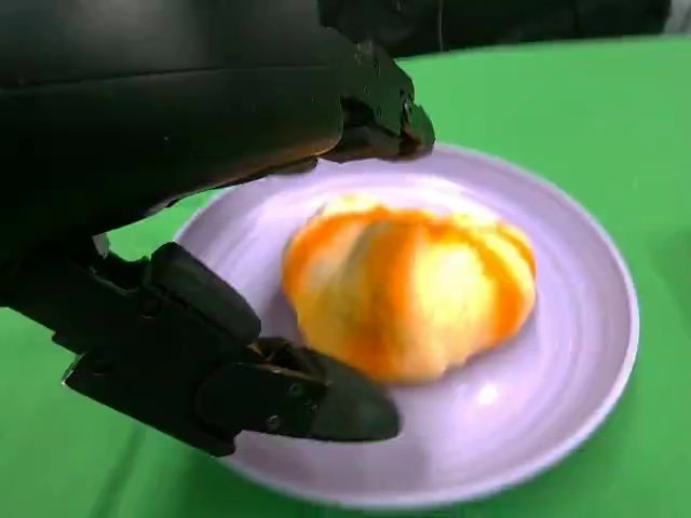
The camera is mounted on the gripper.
(1) Please tell me the depth of the point at (668, 138) as seen from the camera. A rough figure will do.
Solution: Around 28 centimetres
(2) Range to the point at (181, 502)? A rough figure will do.
Solution: Around 14 centimetres
(3) Ranking the point at (483, 275) and the point at (601, 77) by distance from the camera, which comes out farther?
Solution: The point at (601, 77)
(4) the camera and the point at (658, 342) more than 30 centimetres apart?
Solution: No
(5) From this vantage point, how far off is the point at (395, 339)? A rough figure will do.
Solution: Around 15 centimetres
(6) What's the camera depth reading for the point at (462, 358)? A rough figure will do.
Solution: Around 16 centimetres
